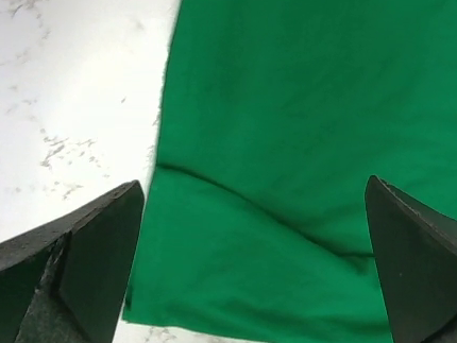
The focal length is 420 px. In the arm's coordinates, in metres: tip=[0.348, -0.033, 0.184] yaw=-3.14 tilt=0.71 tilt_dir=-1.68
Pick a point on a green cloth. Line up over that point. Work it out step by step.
Green cloth: at (322, 72)
Going straight down, the gripper lands at: (233, 125)
Gap right in the image ≈ 0.066 m
Gap up in the image ≈ 0.039 m
Image right, in the arm's axes = (cos(yaw), sin(yaw)) = (cos(-3.14), sin(-3.14)) = (-1.000, -0.002)
Image up, in the arm's axes = (-sin(yaw), cos(yaw)) = (0.002, -1.000)
Move = gap right · image right + gap up · image up = 0.066 · (-1.000, -0.002) + 0.039 · (0.002, -1.000) = (-0.066, -0.039) m
Goal = tip + move = (0.348, -0.033) + (-0.066, -0.039) = (0.282, -0.072) m
Distance to move = √((-0.066)² + (-0.039)²) = 0.077 m
Lined up to begin with (within 0.02 m)? 0.077 ≥ 0.02, so no
